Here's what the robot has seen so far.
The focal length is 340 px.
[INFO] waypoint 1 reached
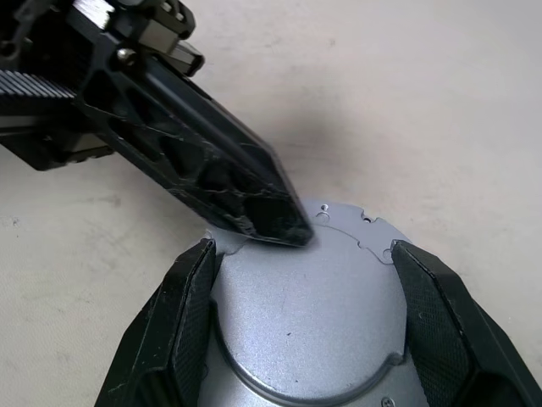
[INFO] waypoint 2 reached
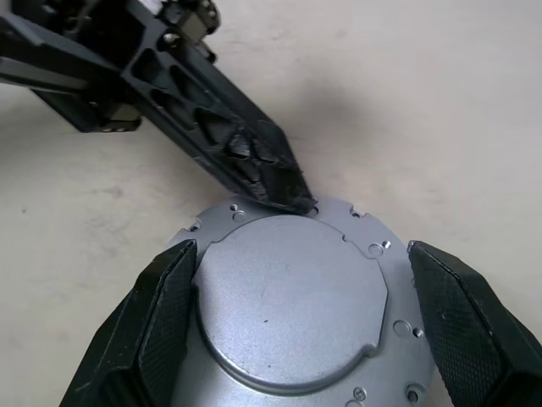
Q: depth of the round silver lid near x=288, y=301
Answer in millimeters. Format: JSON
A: {"answer_mm": 92}
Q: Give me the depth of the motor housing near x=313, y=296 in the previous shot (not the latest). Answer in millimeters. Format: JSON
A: {"answer_mm": 95}
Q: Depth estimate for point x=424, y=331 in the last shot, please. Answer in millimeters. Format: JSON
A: {"answer_mm": 89}
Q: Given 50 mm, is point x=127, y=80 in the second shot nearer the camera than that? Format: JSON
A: {"answer": false}
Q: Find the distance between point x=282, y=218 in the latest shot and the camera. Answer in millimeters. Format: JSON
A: {"answer_mm": 112}
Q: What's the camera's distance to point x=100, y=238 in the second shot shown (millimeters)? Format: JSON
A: {"answer_mm": 134}
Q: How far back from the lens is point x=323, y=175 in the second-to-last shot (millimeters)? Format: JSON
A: {"answer_mm": 155}
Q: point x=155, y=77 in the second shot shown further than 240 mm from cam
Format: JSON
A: {"answer": false}
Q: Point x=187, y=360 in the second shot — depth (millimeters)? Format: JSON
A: {"answer_mm": 86}
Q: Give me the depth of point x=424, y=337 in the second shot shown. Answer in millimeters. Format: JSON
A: {"answer_mm": 88}
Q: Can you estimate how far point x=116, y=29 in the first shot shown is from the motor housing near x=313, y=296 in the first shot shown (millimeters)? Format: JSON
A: {"answer_mm": 88}
